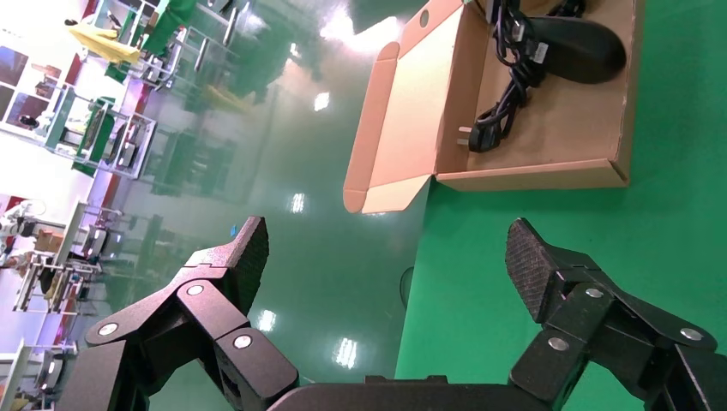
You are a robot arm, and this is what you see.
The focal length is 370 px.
Along the viewing direction, how far away is the black mouse located at (582, 46), in inches? Tell me briefly. Answer: Close to 11.9 inches.
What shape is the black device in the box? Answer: A rounded, elongated oval
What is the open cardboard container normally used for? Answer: Packaging and storing items
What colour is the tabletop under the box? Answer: The tabletop is green.
